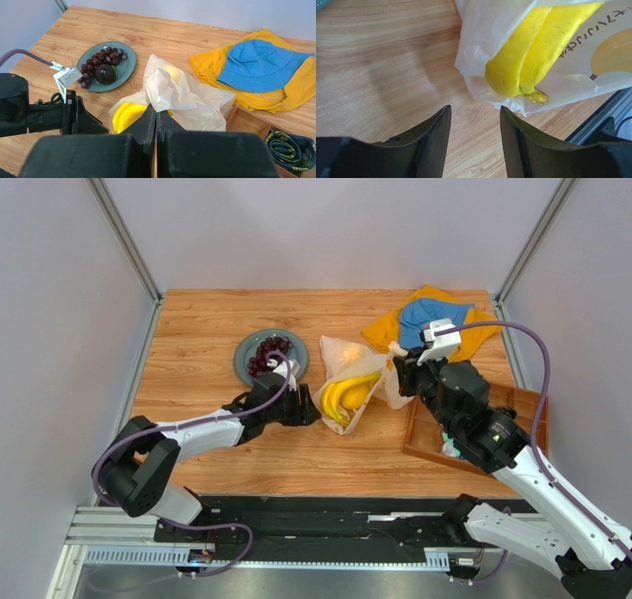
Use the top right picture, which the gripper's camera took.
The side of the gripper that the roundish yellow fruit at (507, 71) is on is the right.
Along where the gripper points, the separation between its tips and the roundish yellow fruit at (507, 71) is 1.2 centimetres.
